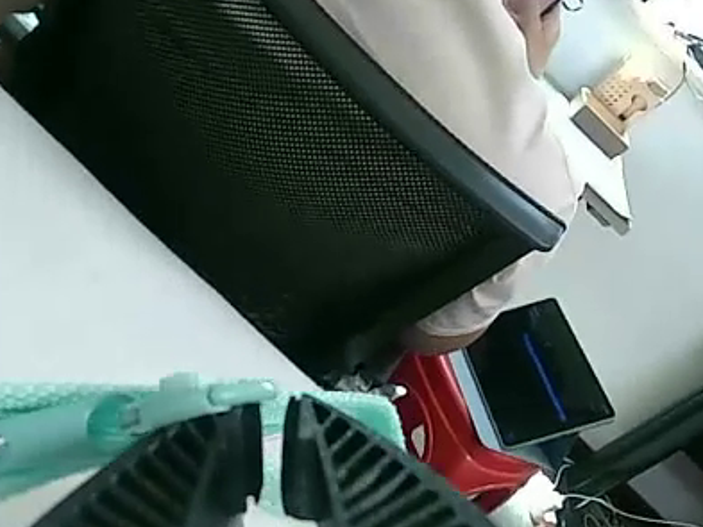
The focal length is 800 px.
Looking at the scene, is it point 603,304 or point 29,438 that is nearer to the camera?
point 29,438

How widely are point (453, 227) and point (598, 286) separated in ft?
5.936

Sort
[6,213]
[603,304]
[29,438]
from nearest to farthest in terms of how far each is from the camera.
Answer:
[29,438], [6,213], [603,304]

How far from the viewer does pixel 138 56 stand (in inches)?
21.49

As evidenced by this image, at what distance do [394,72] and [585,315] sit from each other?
1.924 meters

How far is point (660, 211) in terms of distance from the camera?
213.4 cm

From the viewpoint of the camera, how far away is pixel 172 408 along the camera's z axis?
0.384ft

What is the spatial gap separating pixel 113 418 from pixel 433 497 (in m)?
0.048

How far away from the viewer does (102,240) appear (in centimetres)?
45.4

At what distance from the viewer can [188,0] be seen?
1.648 feet

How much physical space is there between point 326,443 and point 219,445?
0.59 inches

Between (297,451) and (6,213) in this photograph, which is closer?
(297,451)

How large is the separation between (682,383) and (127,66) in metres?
2.074

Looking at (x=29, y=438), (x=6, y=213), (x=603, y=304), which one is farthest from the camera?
(x=603, y=304)

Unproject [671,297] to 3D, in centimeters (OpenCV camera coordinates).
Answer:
(86.1, 9.2, 219.4)

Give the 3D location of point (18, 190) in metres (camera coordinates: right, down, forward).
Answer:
(-0.180, -0.040, 0.435)

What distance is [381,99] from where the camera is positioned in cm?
47.8

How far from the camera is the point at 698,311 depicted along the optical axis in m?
2.185

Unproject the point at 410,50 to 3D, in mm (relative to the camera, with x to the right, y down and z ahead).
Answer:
(36, -128, 493)

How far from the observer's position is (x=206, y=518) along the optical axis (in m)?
0.099

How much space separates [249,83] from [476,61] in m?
0.144

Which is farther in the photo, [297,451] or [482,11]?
[482,11]

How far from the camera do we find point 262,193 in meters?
0.563
